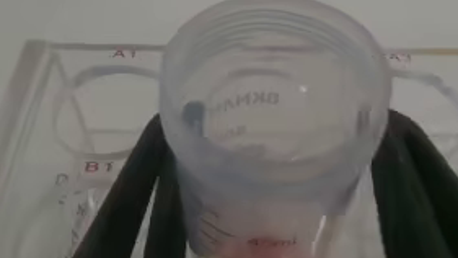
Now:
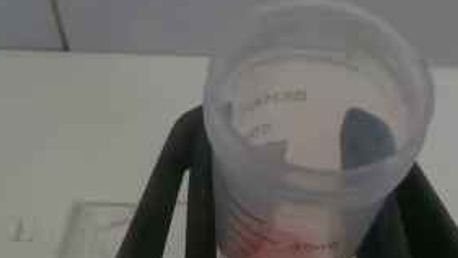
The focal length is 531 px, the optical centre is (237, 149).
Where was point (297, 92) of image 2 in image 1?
moved
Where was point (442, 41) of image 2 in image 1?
out of view
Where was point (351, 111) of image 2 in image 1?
moved
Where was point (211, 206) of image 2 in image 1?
on the gripper
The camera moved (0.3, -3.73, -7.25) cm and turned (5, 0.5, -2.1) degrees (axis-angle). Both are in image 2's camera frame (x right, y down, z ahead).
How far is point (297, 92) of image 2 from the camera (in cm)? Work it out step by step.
In image 1: it moved, so can't triangulate
Estimated depth ~ 11.4 cm
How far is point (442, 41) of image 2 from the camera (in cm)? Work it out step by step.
In image 1: out of view, so can't triangulate
Estimated depth ~ 36.7 cm
